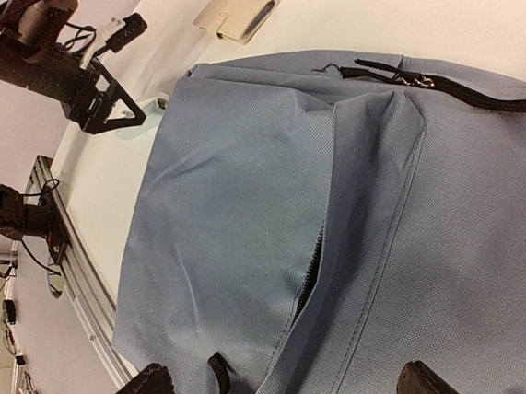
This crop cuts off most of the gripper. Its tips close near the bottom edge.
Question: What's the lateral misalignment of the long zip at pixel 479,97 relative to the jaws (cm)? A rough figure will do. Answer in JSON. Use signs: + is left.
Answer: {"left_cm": -12}

